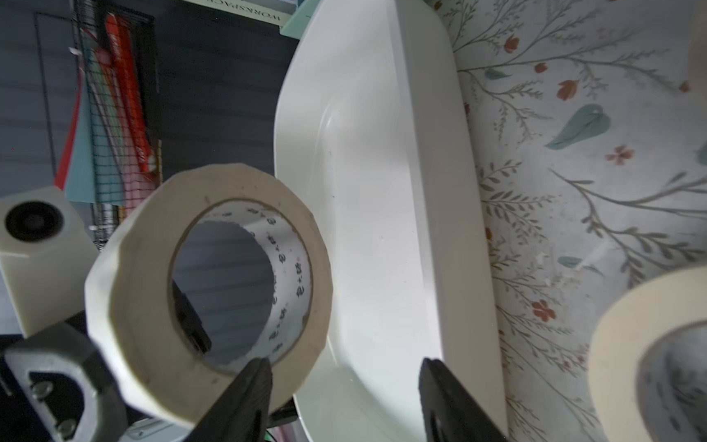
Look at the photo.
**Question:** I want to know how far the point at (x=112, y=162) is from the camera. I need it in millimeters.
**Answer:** 433 millimeters.

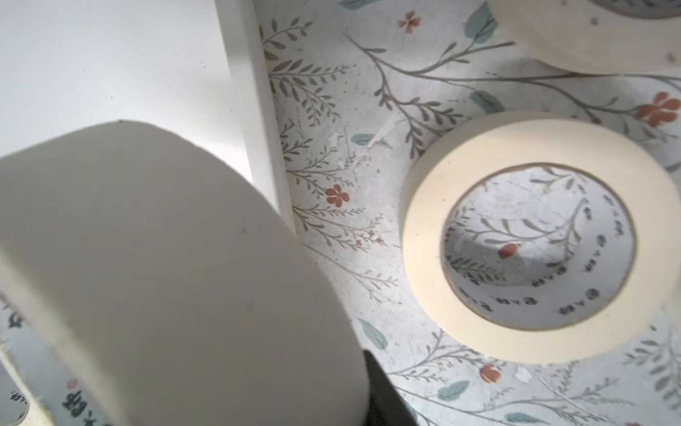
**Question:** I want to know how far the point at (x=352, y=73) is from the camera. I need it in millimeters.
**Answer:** 194 millimeters.

